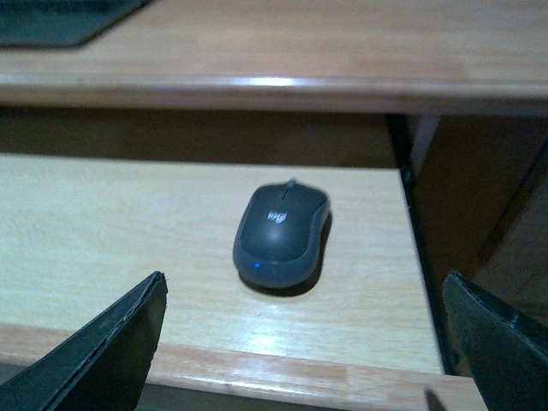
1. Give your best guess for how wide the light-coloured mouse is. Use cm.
I can't see the light-coloured mouse here.
